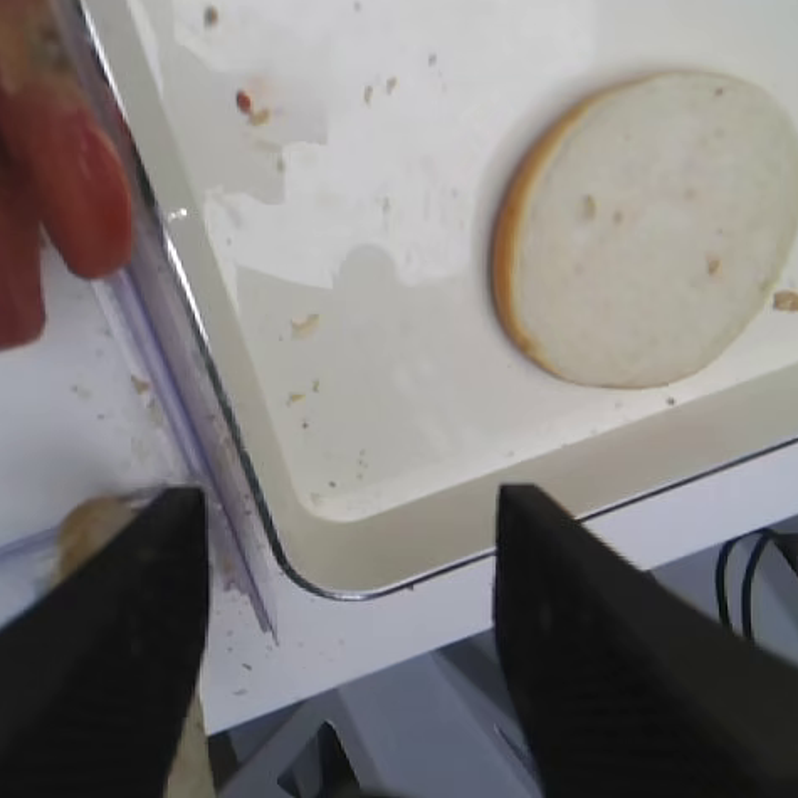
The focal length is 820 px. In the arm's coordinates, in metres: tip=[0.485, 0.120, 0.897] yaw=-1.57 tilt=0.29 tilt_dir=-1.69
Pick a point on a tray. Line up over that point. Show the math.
Tray: pixel (382, 395)
Where the gripper would land: (227, 298)
Offset right in the image ≈ 0.044 m
Offset up in the image ≈ -0.036 m
Image right, in the arm's axes = (cos(yaw), sin(yaw)) = (cos(-1.57), sin(-1.57)) = (0.001, -1.000)
Image up, in the arm's axes = (-sin(yaw), cos(yaw)) = (1.000, 0.001)
Move = offset right · image right + offset up · image up = 0.044 · (0.001, -1.000) + (-0.036) · (1.000, 0.001) = (-0.036, -0.044) m
Goal = tip + move = (0.485, 0.120) + (-0.036, -0.044) = (0.449, 0.076) m
Length of the move = √((-0.036)² + (-0.044)²) = 0.057 m
Lined up to begin with (within 0.02 m)? 0.057 ≥ 0.02, so no
